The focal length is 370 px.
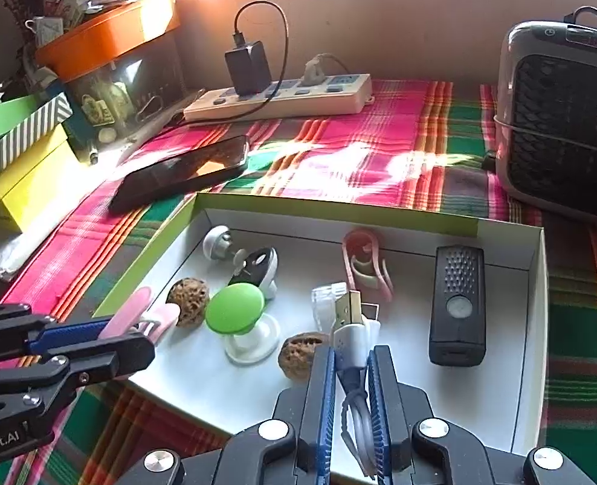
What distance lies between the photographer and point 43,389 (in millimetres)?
111

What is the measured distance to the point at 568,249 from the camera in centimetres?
19.6

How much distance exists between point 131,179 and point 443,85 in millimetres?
402

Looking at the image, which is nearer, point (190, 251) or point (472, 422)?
point (472, 422)

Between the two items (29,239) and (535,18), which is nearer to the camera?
(535,18)

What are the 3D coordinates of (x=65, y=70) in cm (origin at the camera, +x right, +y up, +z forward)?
(-41.0, 29.5, 49.9)

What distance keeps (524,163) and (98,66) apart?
0.576 m

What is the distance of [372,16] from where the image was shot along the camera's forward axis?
453 millimetres

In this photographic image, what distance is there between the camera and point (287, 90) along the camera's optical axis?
17.42 inches

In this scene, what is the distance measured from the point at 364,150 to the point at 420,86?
0.605ft

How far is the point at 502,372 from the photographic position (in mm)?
153

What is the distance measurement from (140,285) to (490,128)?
13.58 inches

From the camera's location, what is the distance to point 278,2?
19.53 inches

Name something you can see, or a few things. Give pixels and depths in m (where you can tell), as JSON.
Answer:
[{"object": "white USB cable", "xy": [353, 330]}, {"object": "grey heater", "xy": [580, 130], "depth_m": 0.169}, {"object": "green-capped stand", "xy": [235, 308], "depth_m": 0.188}, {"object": "orange tub", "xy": [109, 34], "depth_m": 0.444}, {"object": "black remote", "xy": [459, 305], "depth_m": 0.165}]

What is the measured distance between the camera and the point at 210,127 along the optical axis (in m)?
0.481

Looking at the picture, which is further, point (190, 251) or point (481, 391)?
point (190, 251)

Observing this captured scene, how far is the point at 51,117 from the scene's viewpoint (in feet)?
1.340

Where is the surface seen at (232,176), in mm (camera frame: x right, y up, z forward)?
(-64, 63, 352)
